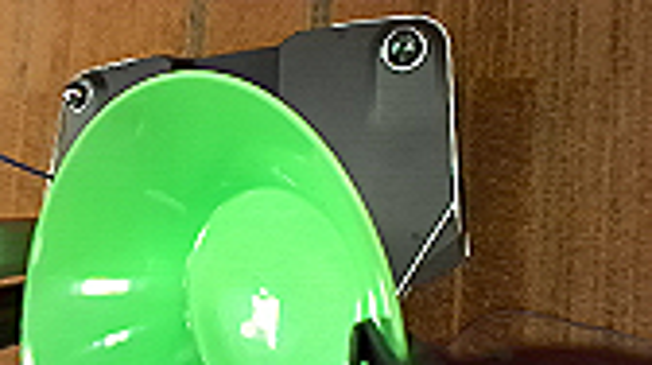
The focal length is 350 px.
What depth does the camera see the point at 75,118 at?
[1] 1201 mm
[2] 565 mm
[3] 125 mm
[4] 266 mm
[2]

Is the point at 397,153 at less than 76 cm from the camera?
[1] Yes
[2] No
[1]

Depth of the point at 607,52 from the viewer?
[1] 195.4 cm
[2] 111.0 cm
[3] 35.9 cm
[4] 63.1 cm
[4]

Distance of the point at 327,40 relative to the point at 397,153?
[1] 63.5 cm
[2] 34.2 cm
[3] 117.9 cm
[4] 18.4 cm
[4]

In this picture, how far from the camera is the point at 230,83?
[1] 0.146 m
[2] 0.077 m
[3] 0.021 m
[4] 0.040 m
[1]

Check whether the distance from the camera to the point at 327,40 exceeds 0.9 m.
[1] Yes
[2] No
[2]

